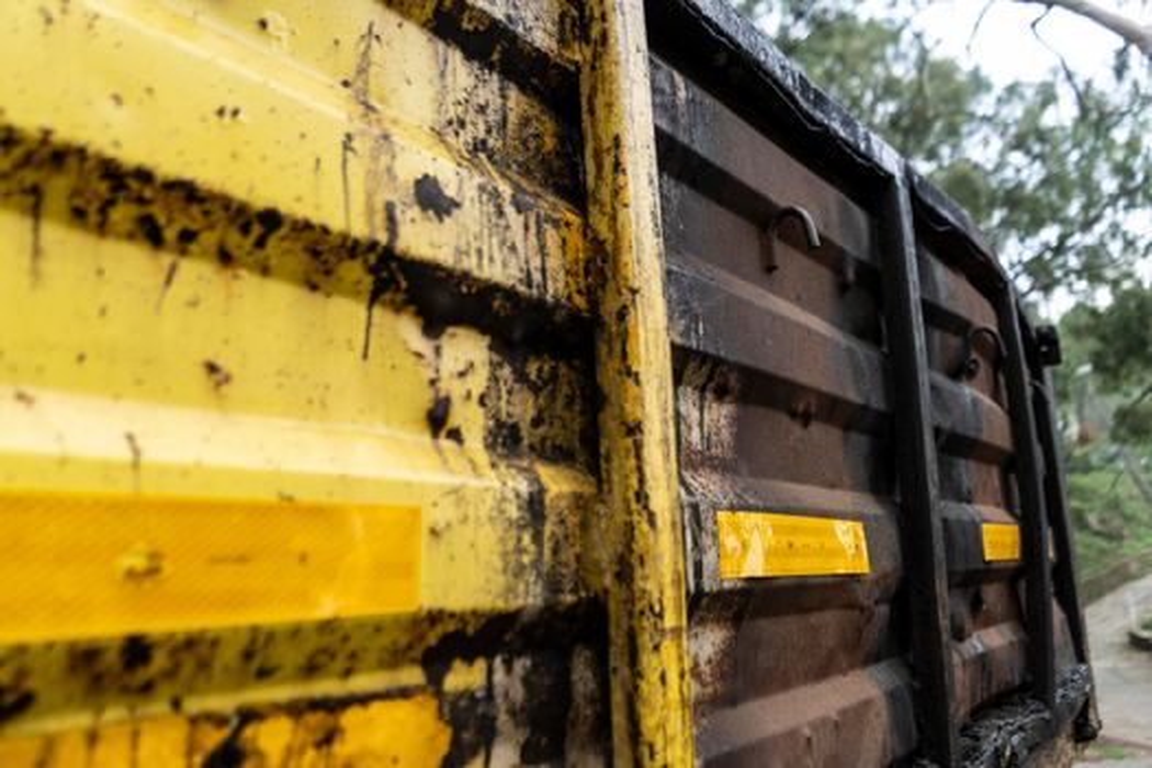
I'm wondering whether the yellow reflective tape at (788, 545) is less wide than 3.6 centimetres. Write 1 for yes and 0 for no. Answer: 0
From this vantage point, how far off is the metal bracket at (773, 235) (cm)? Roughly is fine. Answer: Roughly 126 centimetres from the viewpoint.
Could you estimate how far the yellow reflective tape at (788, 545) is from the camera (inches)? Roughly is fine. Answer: The yellow reflective tape at (788, 545) sits about 46 inches away.
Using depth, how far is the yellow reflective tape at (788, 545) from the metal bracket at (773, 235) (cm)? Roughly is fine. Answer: It comes to 28 centimetres.
